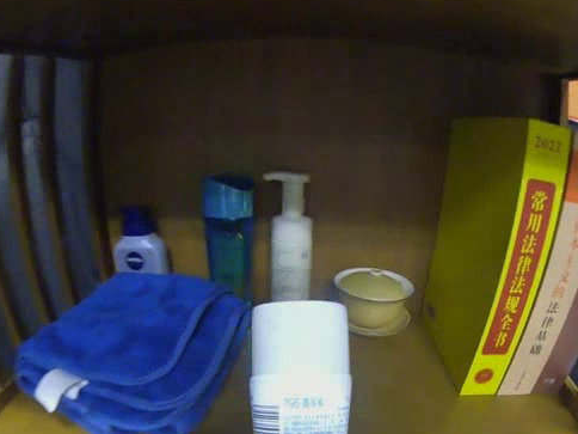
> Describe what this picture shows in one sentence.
The inside of a wooden shelf compartment holds toiletry bottles, a folded cloth, a small lidded bowl and upright books, with a white labelled object close to the camera.
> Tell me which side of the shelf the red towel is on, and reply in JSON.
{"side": "left", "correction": "the towel is blue, not red"}
> The folded blue towel at (137, 352) is how far from the camera? Measure in mm. Answer in JSON.
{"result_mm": 275}
> Distance of the folded blue towel at (137, 352) relative to the saucer at (386, 330)? Measure in mm. Answer in JSON.
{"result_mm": 262}
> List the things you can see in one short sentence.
There's a folded towel, several bottles, a lidded bowl on a saucer, some books and a white object in front.
> Need depth of the white pump bottle at (290, 238) from the camera. Measure in mm. Answer in JSON.
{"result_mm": 424}
